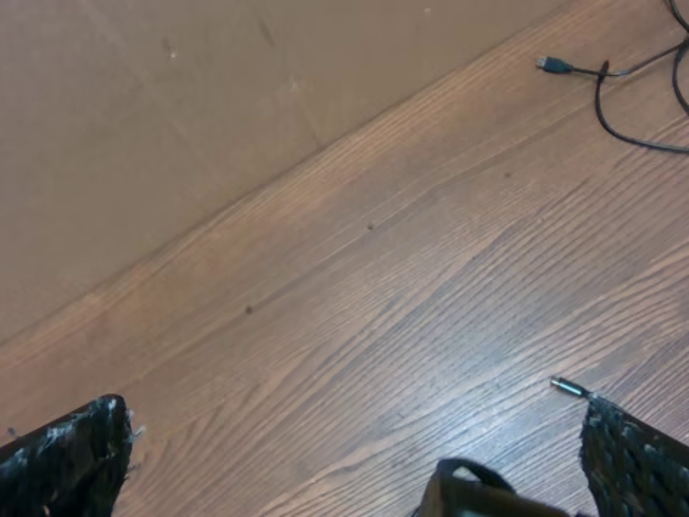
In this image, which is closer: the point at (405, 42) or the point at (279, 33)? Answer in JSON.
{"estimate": "point at (279, 33)"}
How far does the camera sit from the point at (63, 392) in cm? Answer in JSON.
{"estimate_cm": 60.4}
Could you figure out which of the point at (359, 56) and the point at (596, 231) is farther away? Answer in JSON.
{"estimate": "point at (359, 56)"}
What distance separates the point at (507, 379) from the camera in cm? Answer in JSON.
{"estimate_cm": 46.1}
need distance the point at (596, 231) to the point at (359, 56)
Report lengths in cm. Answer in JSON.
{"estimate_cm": 35.4}
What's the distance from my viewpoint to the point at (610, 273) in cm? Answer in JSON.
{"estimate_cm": 47.9}
